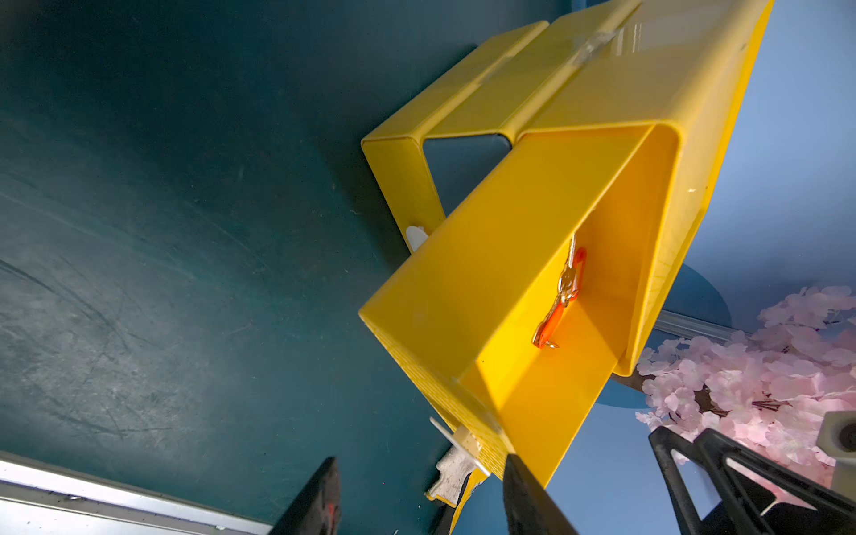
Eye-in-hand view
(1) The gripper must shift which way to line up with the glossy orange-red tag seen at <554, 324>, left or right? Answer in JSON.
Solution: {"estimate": "right"}
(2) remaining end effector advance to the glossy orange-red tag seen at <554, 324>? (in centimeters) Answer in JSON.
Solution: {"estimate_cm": 16.7}
